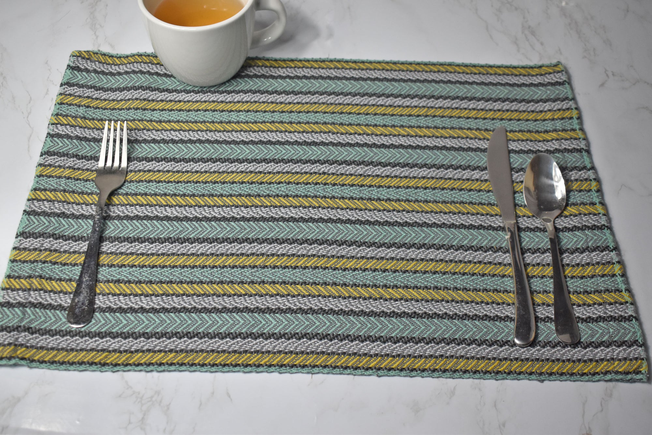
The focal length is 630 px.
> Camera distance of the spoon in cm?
52.7 cm
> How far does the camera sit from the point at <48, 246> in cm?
49.0 cm
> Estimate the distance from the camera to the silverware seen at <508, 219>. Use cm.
52.0 cm
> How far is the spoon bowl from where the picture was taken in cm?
53.6 cm
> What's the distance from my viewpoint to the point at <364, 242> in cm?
51.1 cm
